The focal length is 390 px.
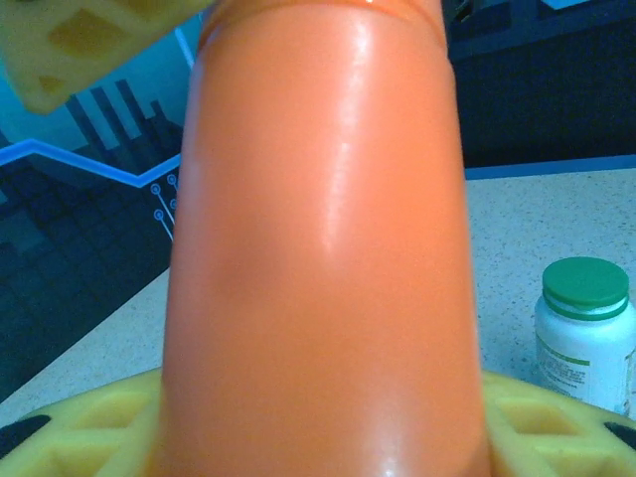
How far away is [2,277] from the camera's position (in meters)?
0.473

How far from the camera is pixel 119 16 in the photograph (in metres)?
0.059

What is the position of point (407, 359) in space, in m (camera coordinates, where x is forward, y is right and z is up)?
(0.050, 0.012, -0.016)

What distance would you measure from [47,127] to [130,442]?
595 mm

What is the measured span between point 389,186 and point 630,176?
561 mm

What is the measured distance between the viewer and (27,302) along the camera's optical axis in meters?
0.493

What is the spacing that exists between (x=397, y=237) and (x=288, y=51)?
0.030m

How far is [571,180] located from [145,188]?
0.627m

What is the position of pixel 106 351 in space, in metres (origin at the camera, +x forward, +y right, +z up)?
(0.496, -0.273, -0.146)

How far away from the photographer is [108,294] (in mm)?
578

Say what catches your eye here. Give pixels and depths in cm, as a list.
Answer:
- orange bottle (318, 259): 4.9 cm

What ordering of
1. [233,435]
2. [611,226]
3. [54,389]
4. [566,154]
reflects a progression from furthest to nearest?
[566,154] → [54,389] → [611,226] → [233,435]

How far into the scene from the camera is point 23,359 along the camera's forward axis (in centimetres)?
48.8

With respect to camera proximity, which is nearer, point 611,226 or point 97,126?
point 611,226

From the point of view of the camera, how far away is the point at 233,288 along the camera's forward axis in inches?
2.00

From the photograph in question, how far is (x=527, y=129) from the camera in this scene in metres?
0.574

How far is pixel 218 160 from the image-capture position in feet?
0.182

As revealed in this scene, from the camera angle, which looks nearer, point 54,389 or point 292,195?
point 292,195
